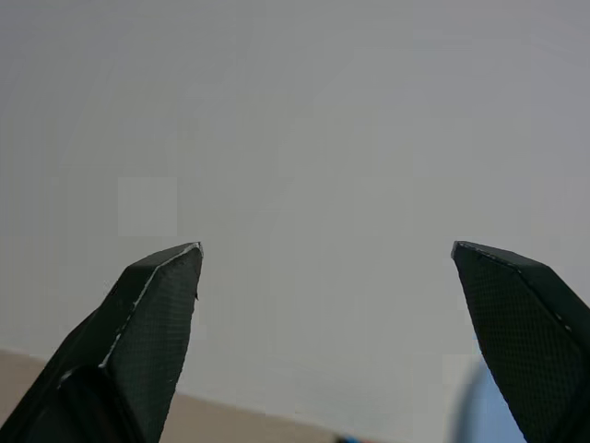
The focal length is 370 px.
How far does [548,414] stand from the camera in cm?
6.6

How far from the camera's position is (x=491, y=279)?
84mm

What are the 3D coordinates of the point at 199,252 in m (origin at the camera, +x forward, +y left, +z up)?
(0.105, 0.027, -0.009)

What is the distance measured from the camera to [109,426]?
0.199 feet

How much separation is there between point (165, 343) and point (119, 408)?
0.017m

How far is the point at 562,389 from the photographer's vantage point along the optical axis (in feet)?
0.206

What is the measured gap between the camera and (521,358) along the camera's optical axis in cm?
7.4

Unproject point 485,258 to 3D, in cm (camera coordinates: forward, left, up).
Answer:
(8.7, -4.6, -0.9)

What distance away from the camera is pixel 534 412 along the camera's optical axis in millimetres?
70

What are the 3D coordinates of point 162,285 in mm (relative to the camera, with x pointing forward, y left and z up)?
(76, 28, -13)

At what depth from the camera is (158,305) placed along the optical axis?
73mm

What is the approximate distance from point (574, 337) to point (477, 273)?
0.032m

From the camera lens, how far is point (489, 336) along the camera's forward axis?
0.287 ft

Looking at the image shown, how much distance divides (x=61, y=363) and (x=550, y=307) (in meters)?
0.084

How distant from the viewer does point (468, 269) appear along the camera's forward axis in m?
0.096
